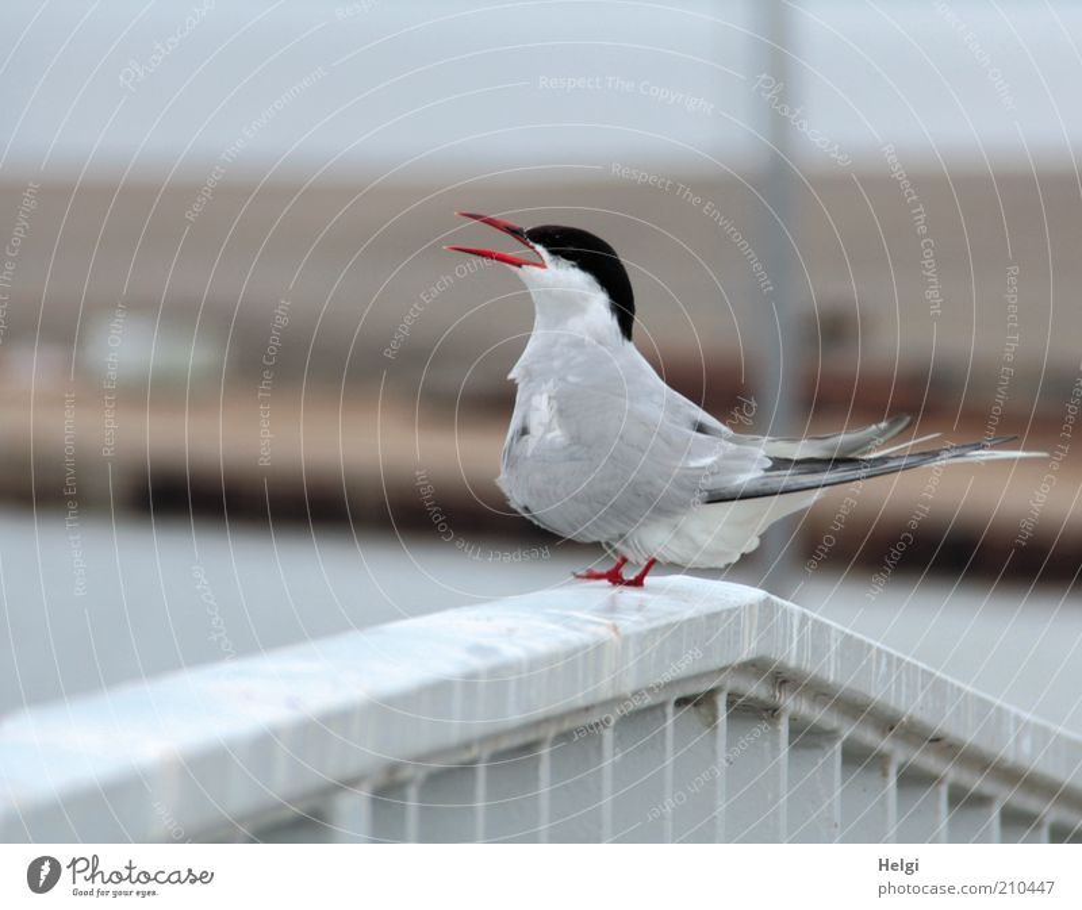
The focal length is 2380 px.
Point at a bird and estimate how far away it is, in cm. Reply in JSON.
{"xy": [652, 432], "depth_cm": 116.1}
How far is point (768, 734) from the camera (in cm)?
108.5
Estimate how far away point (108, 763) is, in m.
0.776
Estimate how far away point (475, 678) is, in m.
0.889
